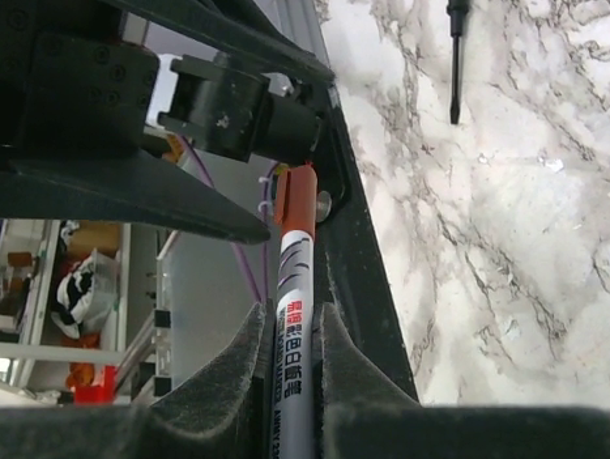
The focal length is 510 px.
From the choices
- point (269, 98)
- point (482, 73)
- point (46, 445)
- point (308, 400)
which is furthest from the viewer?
point (269, 98)

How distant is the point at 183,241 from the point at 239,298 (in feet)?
0.95

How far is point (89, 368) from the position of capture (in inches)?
81.20

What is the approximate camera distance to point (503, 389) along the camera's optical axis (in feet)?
0.94

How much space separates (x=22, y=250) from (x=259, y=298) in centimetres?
187.1

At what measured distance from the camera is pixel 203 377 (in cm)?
9.2

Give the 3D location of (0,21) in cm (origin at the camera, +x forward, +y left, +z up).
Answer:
(14.1, 8.2, 5.6)

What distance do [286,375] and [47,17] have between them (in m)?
0.12

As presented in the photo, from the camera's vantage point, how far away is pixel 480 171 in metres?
0.33

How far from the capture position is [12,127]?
154 mm

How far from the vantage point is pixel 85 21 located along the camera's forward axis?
0.17 m

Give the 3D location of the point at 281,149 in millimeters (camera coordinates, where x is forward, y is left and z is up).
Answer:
(499, 22, 77)

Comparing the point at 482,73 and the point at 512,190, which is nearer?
the point at 512,190

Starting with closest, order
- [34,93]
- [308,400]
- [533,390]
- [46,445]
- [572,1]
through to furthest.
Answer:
[46,445], [308,400], [34,93], [533,390], [572,1]

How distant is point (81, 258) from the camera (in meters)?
2.17

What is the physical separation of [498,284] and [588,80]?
12.4 cm

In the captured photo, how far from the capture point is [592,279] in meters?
0.25

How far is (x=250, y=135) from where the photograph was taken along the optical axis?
1.511 feet

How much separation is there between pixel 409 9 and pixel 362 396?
42.1cm

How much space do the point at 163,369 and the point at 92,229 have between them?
5.275 feet

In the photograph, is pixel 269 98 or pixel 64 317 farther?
pixel 64 317

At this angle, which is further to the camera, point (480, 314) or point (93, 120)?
point (480, 314)

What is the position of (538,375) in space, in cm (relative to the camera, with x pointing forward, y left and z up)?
(26.8, -12.6, -7.9)
